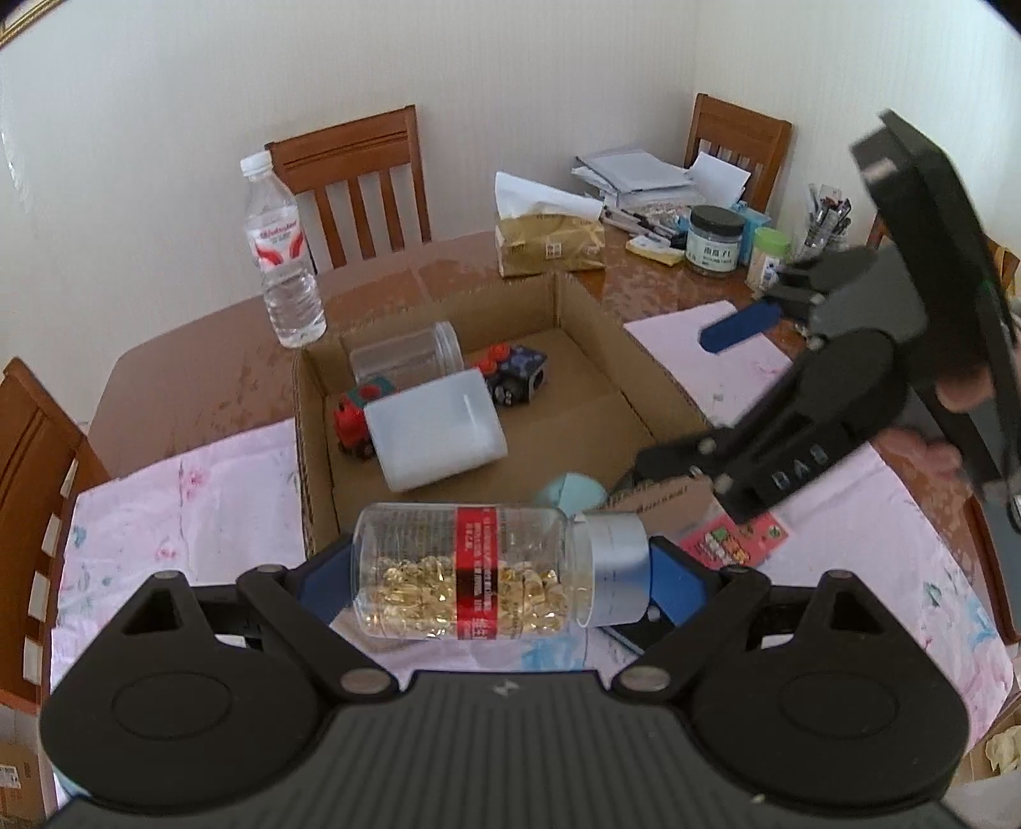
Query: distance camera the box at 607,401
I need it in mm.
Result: 376 millimetres
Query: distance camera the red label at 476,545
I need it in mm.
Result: 120 millimetres
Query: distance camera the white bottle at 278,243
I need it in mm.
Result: 408 millimetres
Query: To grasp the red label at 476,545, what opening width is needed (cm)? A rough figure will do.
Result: 1 centimetre
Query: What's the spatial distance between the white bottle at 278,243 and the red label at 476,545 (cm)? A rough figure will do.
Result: 42 centimetres
